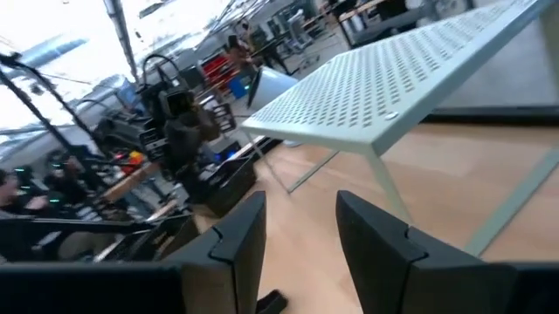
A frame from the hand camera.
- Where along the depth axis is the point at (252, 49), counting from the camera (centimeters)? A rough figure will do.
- Around 500 centimeters
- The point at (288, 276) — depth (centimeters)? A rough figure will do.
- Around 34 centimeters
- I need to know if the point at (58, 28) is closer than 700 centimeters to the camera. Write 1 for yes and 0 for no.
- 1
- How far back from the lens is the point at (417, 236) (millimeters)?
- Around 69 millimeters
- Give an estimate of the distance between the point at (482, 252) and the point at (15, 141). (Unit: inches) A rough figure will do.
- Around 164 inches
